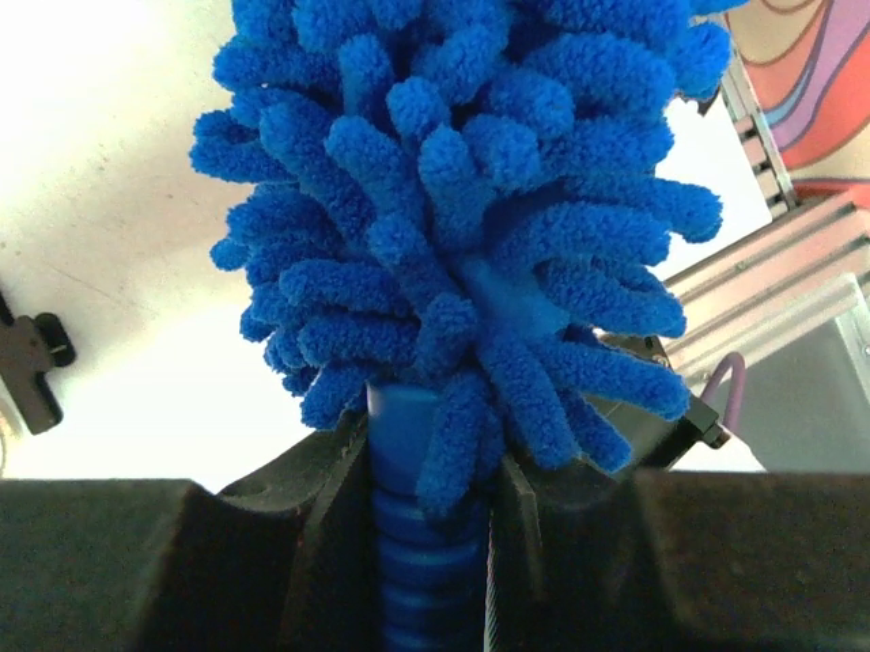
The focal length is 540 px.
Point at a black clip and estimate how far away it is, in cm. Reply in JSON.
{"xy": [34, 342], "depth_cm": 31.9}
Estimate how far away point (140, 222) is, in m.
0.344
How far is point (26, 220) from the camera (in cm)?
33.2
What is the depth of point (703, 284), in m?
0.418
